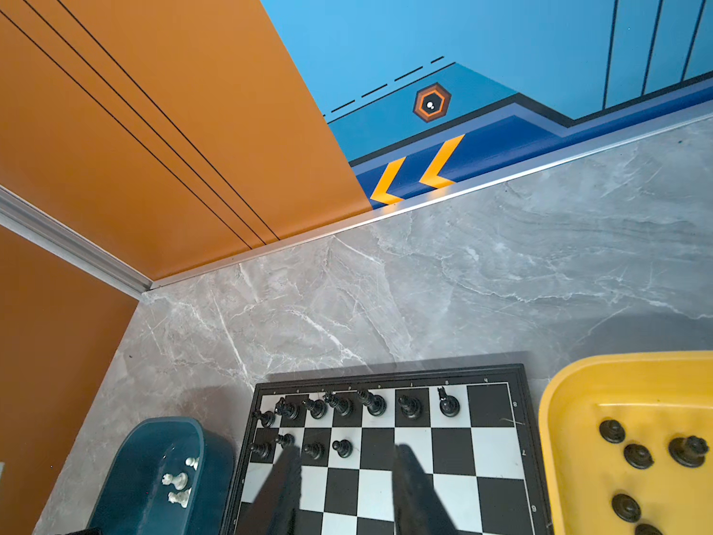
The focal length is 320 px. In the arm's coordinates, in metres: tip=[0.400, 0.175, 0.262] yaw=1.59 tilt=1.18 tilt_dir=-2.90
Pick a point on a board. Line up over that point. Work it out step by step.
Board: at (477, 450)
Spot straight below the gripper: (476, 509)
Offset right in the image ≈ 0.011 m
Offset up in the image ≈ 0.039 m
Image right, in the arm's axes = (cos(yaw), sin(yaw)) = (cos(1.59), sin(1.59)) = (-0.019, 1.000)
Image up, in the arm's axes = (-sin(yaw), cos(yaw)) = (-1.000, -0.019)
Move = offset right × image right + offset up × image up = 0.011 × (-0.019, 1.000) + 0.039 × (-1.000, -0.019) = (-0.039, 0.010) m
Goal = tip + move = (0.400, 0.175) + (-0.039, 0.010) = (0.361, 0.185) m
Distance to move = √((-0.039)² + 0.010²) = 0.040 m
Lined up already (within 0.02 m)? 0.040 ≥ 0.02, so no
